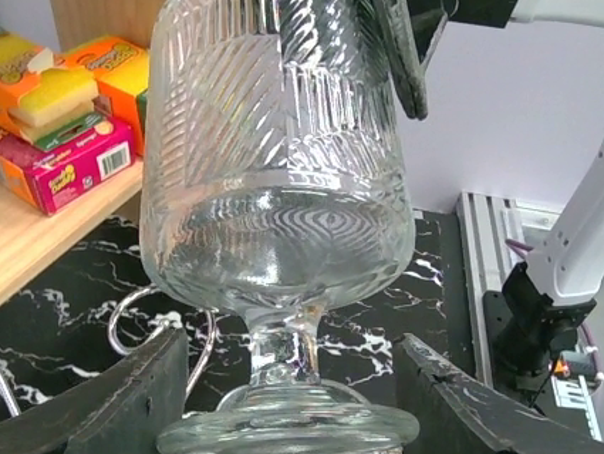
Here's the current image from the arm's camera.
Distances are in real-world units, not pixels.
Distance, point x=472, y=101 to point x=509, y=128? 7.3 cm.
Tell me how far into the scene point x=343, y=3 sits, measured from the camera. 14.1 cm.
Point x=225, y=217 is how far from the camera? 11.5 cm.
